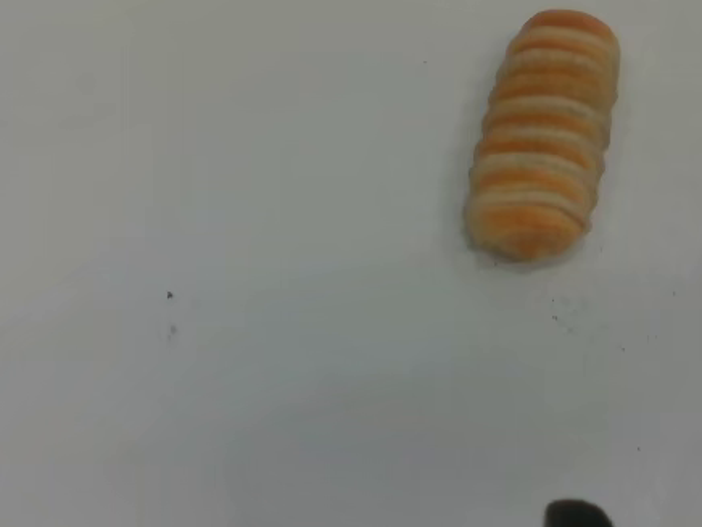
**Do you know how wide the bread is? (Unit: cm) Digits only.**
6.4

